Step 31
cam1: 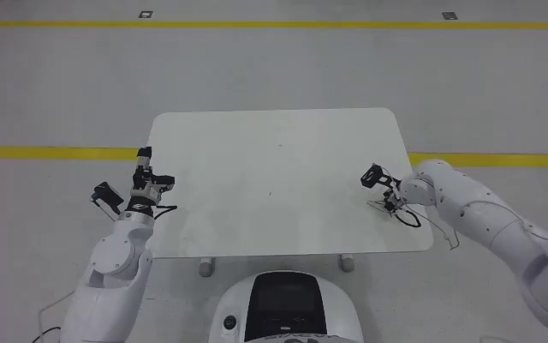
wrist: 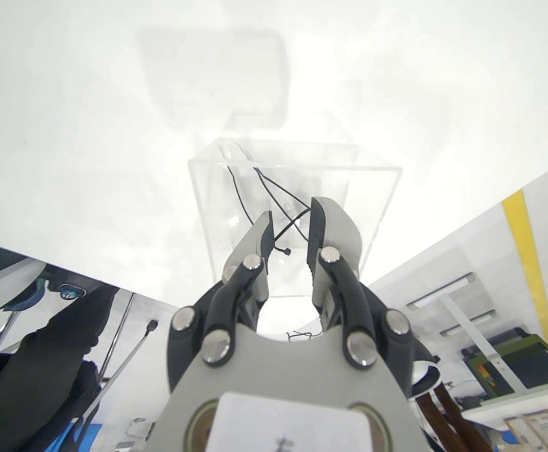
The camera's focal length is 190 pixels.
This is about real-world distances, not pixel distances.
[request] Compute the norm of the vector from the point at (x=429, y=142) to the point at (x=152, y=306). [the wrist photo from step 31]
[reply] 160.7 centimeters.
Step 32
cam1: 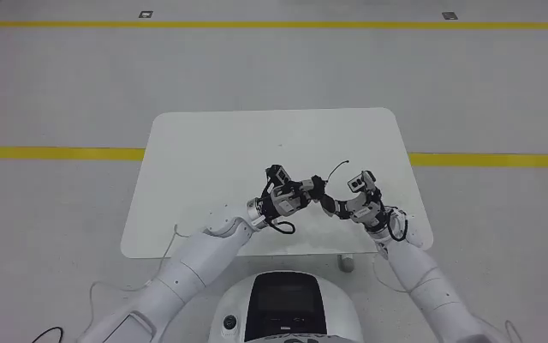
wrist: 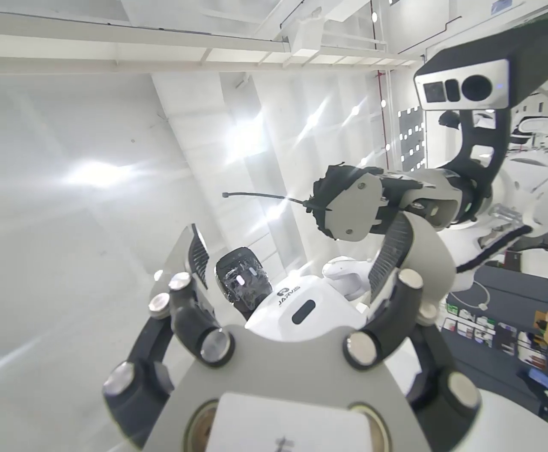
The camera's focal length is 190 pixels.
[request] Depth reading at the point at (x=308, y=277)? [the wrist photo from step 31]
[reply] 18.3 centimeters.
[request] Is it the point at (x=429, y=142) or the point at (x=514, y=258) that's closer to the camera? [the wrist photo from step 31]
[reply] The point at (x=429, y=142).
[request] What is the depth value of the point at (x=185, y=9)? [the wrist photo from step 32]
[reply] 204.7 centimeters.
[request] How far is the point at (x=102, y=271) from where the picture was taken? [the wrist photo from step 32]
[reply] 207.5 centimeters.
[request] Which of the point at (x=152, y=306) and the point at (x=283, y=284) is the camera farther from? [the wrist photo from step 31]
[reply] The point at (x=152, y=306).
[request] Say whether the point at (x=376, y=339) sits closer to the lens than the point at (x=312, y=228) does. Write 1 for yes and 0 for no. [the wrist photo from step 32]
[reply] 1
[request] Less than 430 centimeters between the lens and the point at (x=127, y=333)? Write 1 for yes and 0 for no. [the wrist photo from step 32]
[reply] 1
